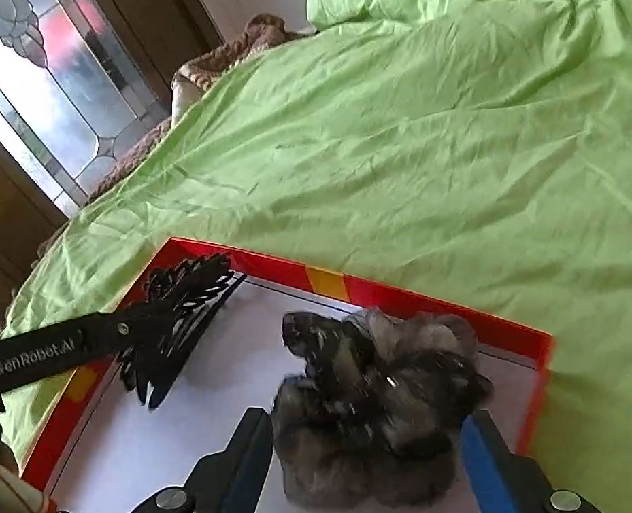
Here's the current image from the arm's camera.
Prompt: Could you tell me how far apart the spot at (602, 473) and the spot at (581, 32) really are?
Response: 35.8 centimetres

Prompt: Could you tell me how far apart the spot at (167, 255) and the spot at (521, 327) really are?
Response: 24.5 centimetres

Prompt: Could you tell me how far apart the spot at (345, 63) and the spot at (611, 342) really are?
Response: 34.4 centimetres

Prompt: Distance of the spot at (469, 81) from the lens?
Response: 32.6 centimetres

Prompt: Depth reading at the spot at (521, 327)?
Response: 17.0 centimetres

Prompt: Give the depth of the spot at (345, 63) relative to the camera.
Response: 38.7 centimetres

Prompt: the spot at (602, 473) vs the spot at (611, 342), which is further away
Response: the spot at (611, 342)

